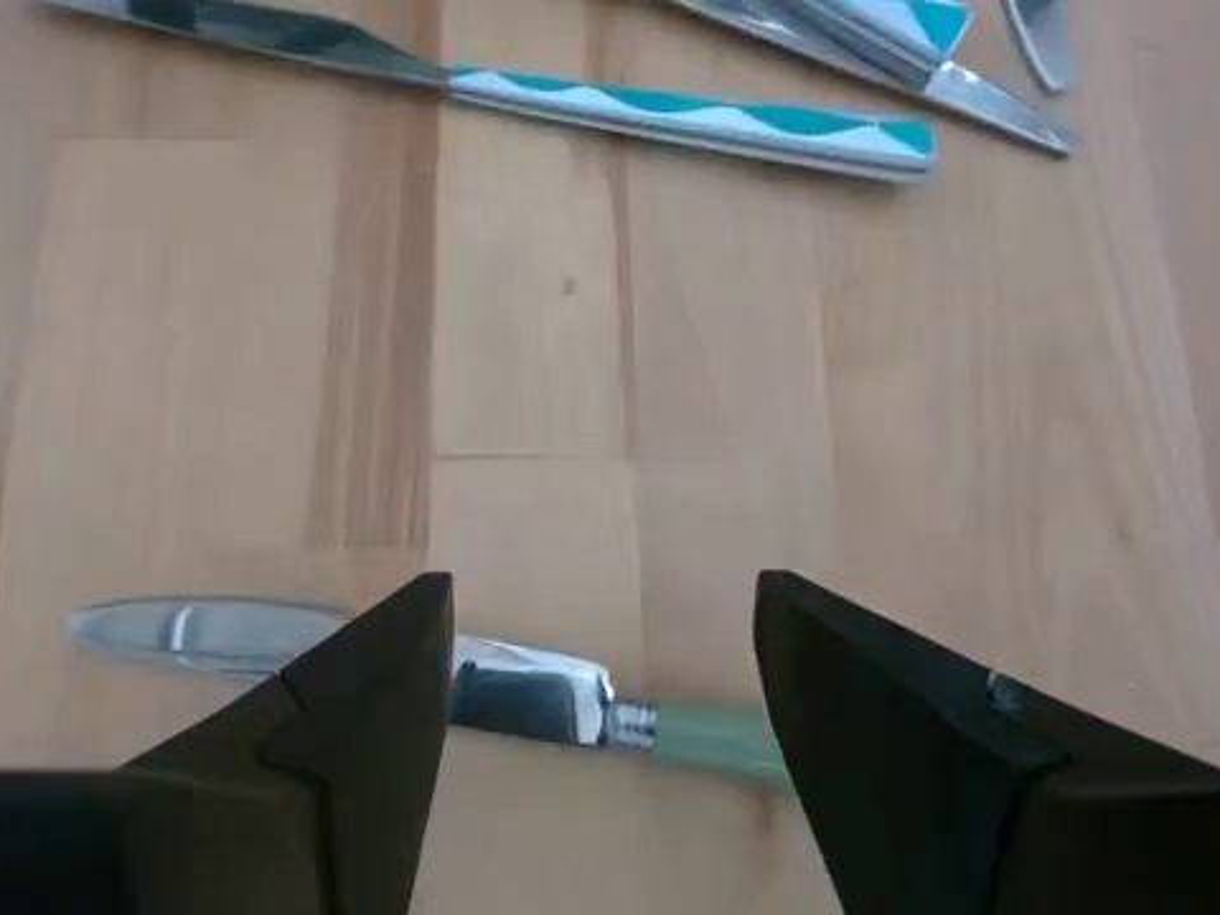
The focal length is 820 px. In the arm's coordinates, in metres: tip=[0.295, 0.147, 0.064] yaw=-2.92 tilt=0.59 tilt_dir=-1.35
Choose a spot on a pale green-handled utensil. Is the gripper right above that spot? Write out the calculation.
Pale green-handled utensil: pixel (532, 695)
Spot straight below the gripper: (571, 620)
Error right in the picture ≈ -0.008 m
Error up in the picture ≈ -0.015 m
Picture right, in the arm's axes = (cos(yaw), sin(yaw)) = (cos(-2.92), sin(-2.92)) = (-0.976, -0.220)
Picture up, in the arm's axes = (-sin(yaw), cos(yaw)) = (0.220, -0.976)
Move = error right × picture right + error up × picture up = -0.008 × (-0.976, -0.220) + (-0.015) × (0.220, -0.976) = (0.005, 0.016) m
Target = tip + move = (0.295, 0.147) + (0.005, 0.016) = (0.300, 0.163) m
Length of the move = √(0.005² + 0.016²) = 0.017 m
Lined up (within 0.02 m)? 0.017 < 0.02, so yes
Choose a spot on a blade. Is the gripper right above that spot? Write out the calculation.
Blade: pixel (329, 49)
Spot straight below the gripper: (571, 620)
Error right in the picture ≈ -0.058 m
Error up in the picture ≈ 0.136 m
Picture right, in the arm's axes = (cos(yaw), sin(yaw)) = (cos(-2.92), sin(-2.92)) = (-0.976, -0.220)
Picture up, in the arm's axes = (-sin(yaw), cos(yaw)) = (0.220, -0.976)
Move = error right × picture right + error up × picture up = -0.058 × (-0.976, -0.220) + 0.136 × (0.220, -0.976) = (0.087, -0.120) m
Target = tip + move = (0.295, 0.147) + (0.087, -0.120) = (0.382, 0.027) m
Length of the move = √(0.087² + (-0.120)²) = 0.148 m
Lined up (within 0.02 m)? 0.148 ≥ 0.02, so no
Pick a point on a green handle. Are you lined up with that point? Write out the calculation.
Green handle: pixel (712, 738)
Spot straight below the gripper: (571, 620)
Error right in the picture ≈ 0.028 m
Error up in the picture ≈ -0.023 m
Picture right, in the arm's axes = (cos(yaw), sin(yaw)) = (cos(-2.92), sin(-2.92)) = (-0.976, -0.220)
Picture up, in the arm's axes = (-sin(yaw), cos(yaw)) = (0.220, -0.976)
Move = error right × picture right + error up × picture up = 0.028 × (-0.976, -0.220) + (-0.023) × (0.220, -0.976) = (-0.032, 0.016) m
Target = tip + move = (0.295, 0.147) + (-0.032, 0.016) = (0.263, 0.163) m
Length of the move = √((-0.032)² + 0.016²) = 0.036 m
Lined up (within 0.02 m)? 0.036 ≥ 0.02, so no
